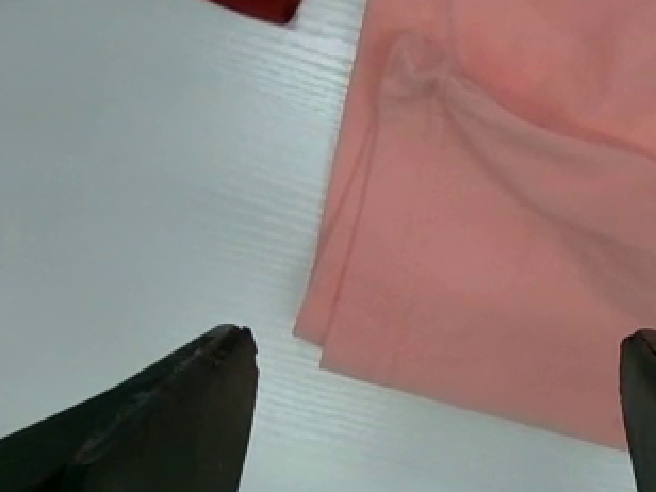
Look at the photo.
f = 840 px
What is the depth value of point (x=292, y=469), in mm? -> 324 millimetres
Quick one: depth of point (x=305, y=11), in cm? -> 30 centimetres
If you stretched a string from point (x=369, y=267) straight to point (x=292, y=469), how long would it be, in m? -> 0.09 metres
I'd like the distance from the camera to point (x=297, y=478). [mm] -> 324 millimetres
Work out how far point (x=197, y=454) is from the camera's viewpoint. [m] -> 0.13 metres
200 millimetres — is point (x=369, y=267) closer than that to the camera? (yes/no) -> No
